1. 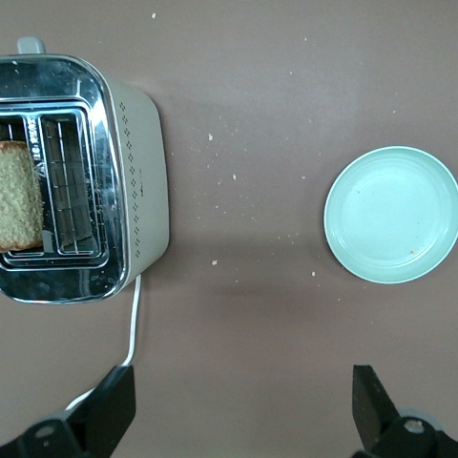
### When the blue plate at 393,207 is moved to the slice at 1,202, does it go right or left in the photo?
left

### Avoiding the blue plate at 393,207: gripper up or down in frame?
down

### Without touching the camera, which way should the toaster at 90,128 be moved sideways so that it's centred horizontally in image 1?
right

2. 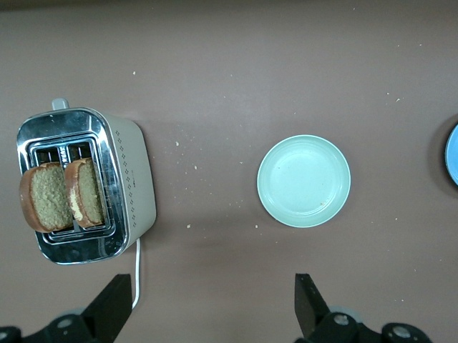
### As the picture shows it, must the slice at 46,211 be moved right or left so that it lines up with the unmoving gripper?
right

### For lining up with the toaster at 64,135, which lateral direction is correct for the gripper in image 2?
left

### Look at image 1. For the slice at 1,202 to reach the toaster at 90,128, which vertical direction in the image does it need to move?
up

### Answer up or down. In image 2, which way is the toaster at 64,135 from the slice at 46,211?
up

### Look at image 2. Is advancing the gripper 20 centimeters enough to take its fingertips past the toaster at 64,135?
no

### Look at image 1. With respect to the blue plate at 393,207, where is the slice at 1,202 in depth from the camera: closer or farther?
closer

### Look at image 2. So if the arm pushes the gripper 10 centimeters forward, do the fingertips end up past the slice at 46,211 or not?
no

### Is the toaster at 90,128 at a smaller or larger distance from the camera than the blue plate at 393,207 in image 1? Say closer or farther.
closer

